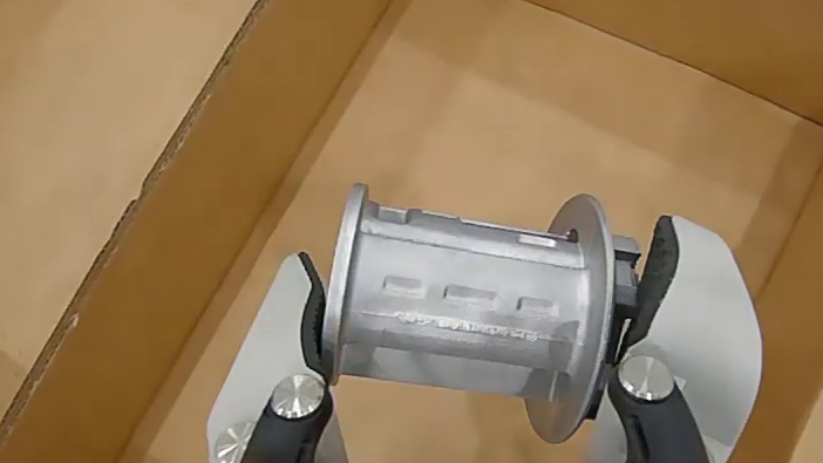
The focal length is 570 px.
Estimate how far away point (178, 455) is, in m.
0.236
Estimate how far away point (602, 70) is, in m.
0.246
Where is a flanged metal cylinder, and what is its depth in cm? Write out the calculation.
Pixel: (444, 300)
Edges: (328, 281), (609, 324)
Span in pixels = sqrt((609 - 328)^2 + (324 - 281)^2) = 284 px
Real span ≈ 5.2 cm
Distance from the camera = focal length * real span / span in pixels = 570 * 5.2 / 284 = 10.4 cm
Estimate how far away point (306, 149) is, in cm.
25.6
